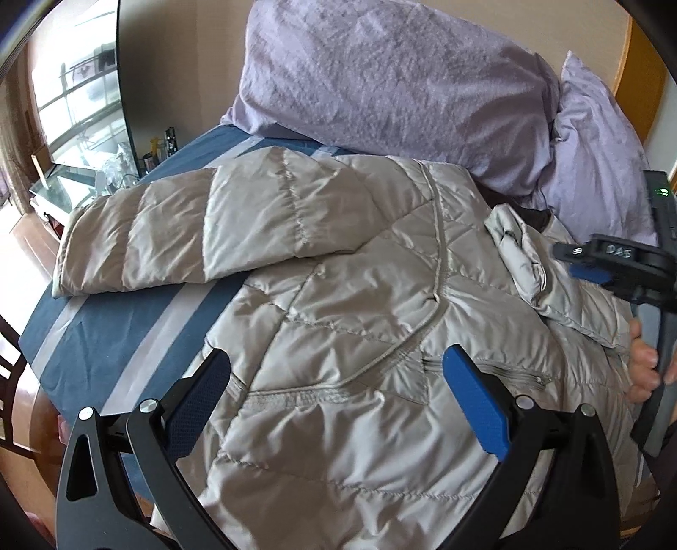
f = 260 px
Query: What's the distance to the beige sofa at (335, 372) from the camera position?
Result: I can't answer that: there isn't a beige sofa in the photo.
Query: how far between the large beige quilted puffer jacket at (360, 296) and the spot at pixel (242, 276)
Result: Best guess: 103 mm.
